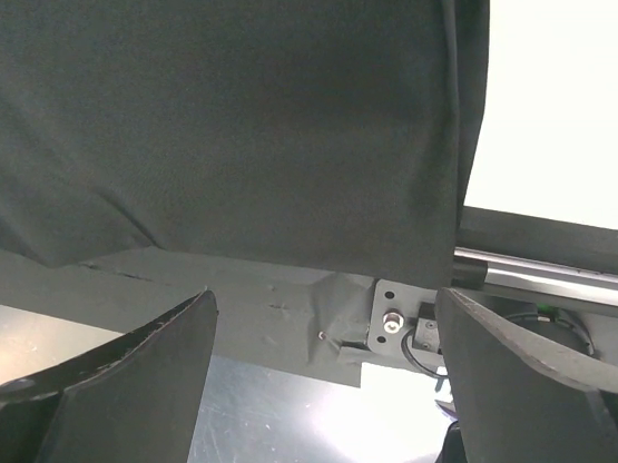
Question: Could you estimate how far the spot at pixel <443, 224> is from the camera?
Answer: approximately 22.5 cm

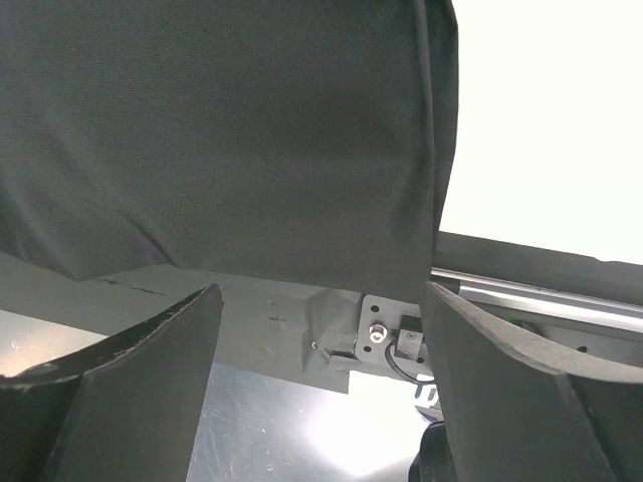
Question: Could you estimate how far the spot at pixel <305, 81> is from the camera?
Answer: approximately 22.0 cm

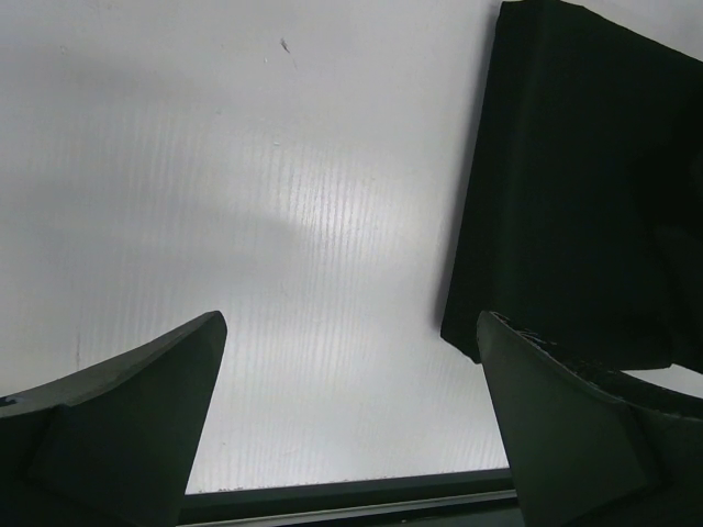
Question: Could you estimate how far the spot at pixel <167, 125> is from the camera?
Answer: approximately 21.6 cm

